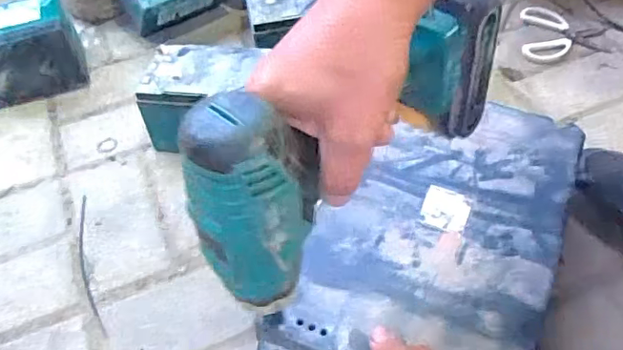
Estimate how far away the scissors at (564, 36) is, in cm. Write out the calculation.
Edge pixels: (520, 21), (598, 47)
True size across the line of sight ~ 12.5 cm
Size in the image = sqrt((598 - 520)**2 + (47 - 21)**2) = 82 px
Focal length ~ 530 px
Depth = focal length * true size / size in the image = 530 * 12.5 / 82 = 80.8 cm
